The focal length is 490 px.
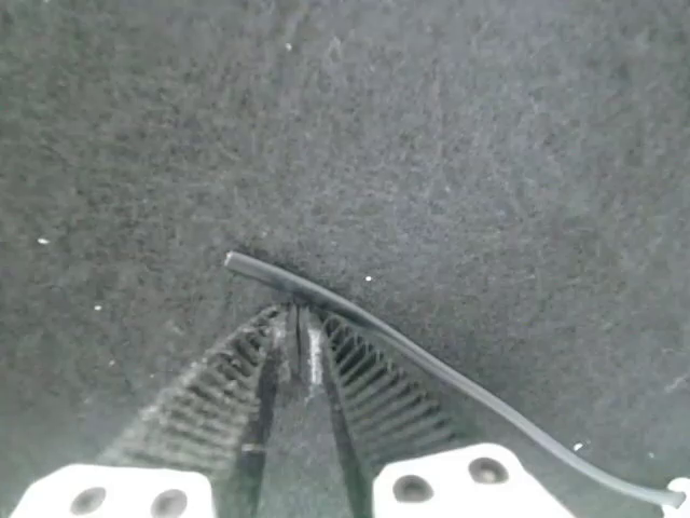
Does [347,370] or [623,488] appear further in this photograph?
[623,488]

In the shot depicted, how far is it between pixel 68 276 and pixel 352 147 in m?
0.070

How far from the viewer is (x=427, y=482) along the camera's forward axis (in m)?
0.074

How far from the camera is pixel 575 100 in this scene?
10.6 centimetres

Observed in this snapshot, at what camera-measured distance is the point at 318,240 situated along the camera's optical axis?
11.3 centimetres

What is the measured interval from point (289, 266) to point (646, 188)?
8.4cm

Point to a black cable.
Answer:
(431, 368)

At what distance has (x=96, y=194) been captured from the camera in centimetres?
10.7

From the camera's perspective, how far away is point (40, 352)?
0.115 metres

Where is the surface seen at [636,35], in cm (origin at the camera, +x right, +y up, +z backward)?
(6.2, 4.5, -10.2)

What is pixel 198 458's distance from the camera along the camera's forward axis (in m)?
0.080

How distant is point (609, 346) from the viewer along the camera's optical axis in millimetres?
127

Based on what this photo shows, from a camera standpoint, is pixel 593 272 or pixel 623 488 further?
pixel 623 488

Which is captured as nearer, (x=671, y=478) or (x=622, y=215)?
(x=622, y=215)

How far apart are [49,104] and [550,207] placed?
111 mm

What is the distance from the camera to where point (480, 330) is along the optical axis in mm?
123

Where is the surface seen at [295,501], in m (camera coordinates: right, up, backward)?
(-0.011, -0.067, -0.131)

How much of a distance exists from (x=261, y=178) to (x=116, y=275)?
4.0 centimetres
